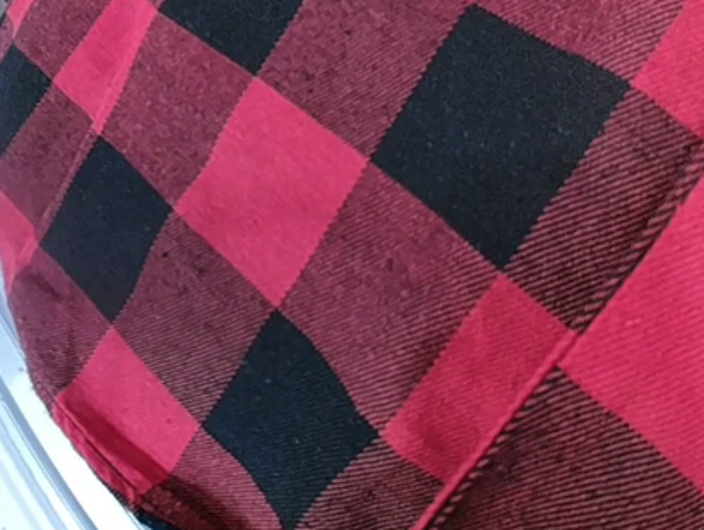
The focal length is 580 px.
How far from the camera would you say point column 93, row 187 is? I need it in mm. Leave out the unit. 158
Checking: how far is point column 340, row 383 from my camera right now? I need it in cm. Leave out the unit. 12.0
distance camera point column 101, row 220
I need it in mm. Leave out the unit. 156
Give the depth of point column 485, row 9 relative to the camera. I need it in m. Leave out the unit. 0.106
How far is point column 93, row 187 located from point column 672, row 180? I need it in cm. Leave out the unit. 14.7
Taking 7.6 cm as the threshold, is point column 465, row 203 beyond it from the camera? yes
